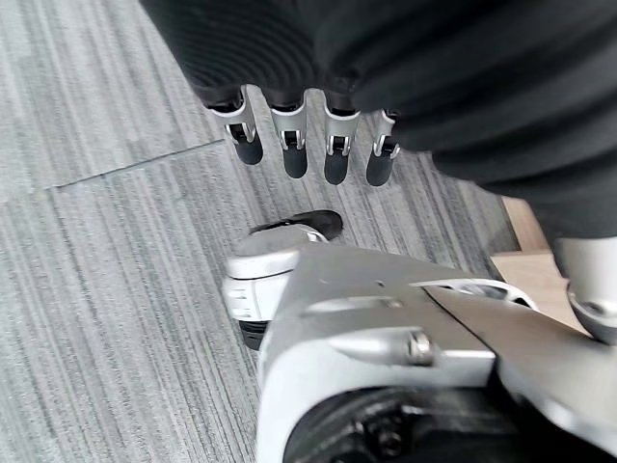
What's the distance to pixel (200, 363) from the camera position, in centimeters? Somewhere near 56.3 cm.
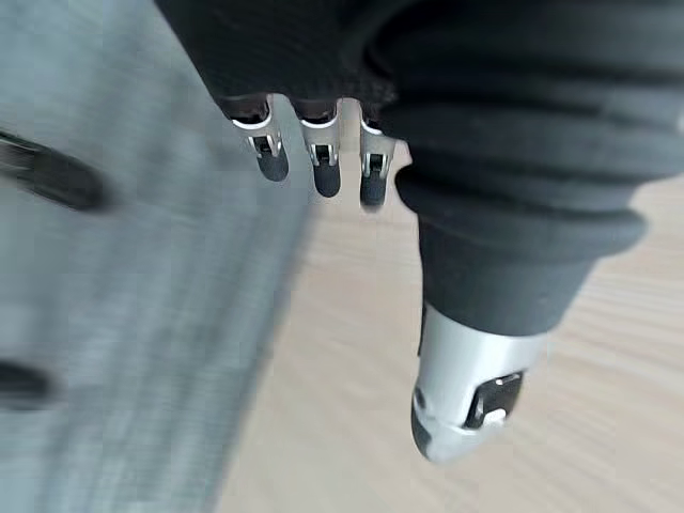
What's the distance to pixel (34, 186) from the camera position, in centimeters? Somewhere near 47.8 cm.
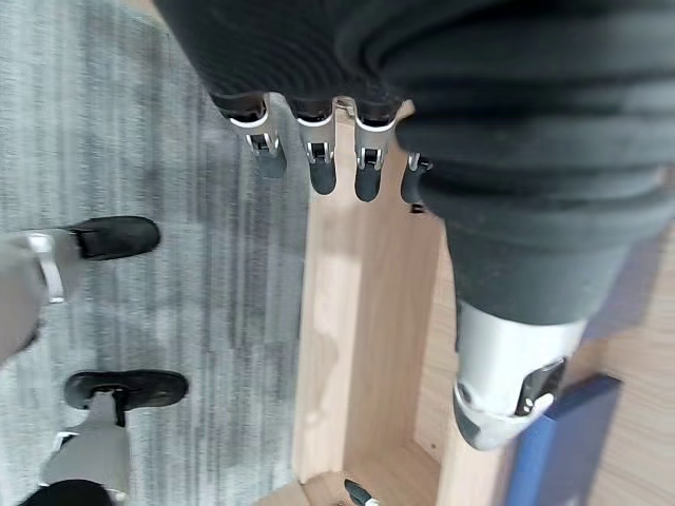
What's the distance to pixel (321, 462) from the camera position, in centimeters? Somewhere near 74.9 cm.
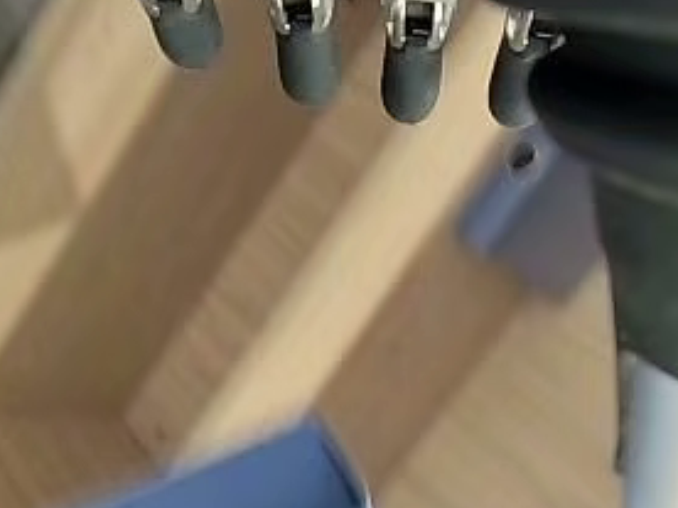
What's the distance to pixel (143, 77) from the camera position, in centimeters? Somewhere near 74.8 cm.
